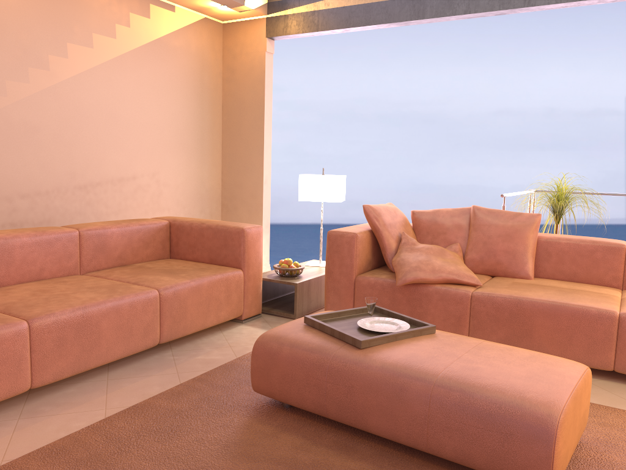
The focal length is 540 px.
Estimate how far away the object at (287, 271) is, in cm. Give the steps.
Edges: (273, 267), (303, 270)
True size ≈ 22.2 cm
Size in pixels = √((303 - 273)² + (270 - 267)²) = 30 px
Depth = focal length · true size / size in pixels = 540 · 22.2 / 30 = 399.6 cm
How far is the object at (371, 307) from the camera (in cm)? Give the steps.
Edges: (371, 296), (371, 315)
True size ≈ 9.1 cm
Size in pixels = 315 - 296 = 19 px
Depth = focal length · true size / size in pixels = 540 · 9.1 / 19 = 258.6 cm
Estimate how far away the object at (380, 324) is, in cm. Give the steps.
Edges: (357, 324), (409, 324)
True size ≈ 23.7 cm
Size in pixels = 409 - 357 = 52 px
Depth = focal length · true size / size in pixels = 540 · 23.7 / 52 = 246.1 cm
